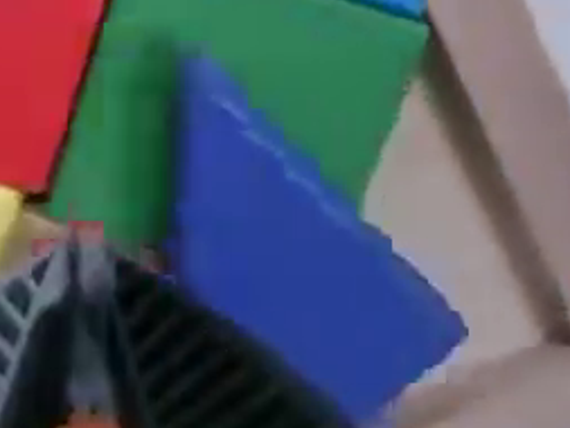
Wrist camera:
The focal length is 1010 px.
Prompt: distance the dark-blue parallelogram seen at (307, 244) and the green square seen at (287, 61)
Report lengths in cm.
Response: 2.0 centimeters

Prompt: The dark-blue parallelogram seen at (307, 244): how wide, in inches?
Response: 0.7 inches

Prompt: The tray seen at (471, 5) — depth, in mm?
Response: 112 millimeters

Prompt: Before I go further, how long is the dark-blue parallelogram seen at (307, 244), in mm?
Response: 37 millimeters

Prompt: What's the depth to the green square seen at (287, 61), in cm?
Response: 11.2 centimeters

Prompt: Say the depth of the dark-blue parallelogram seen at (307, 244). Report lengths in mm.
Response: 108 millimeters

